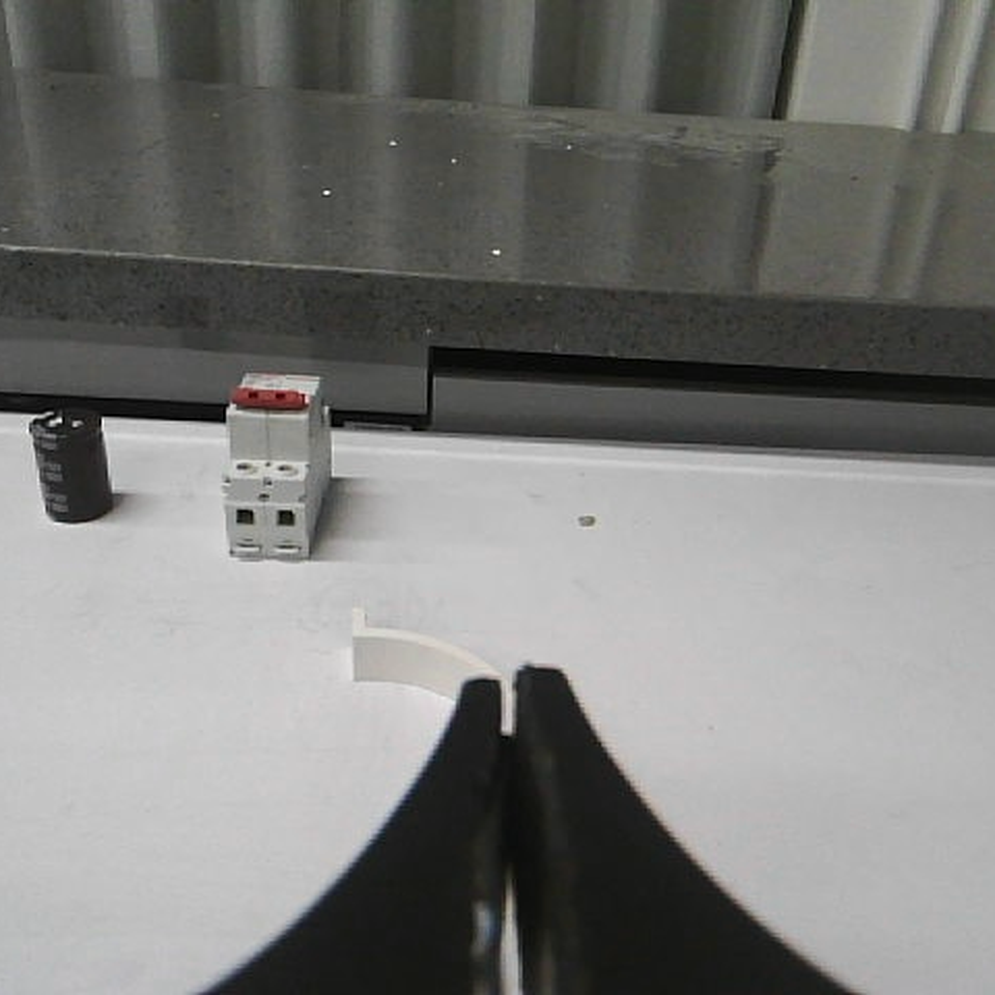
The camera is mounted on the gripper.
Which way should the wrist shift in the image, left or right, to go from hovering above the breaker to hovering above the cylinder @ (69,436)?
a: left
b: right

a

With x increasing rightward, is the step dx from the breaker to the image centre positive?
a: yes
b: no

a

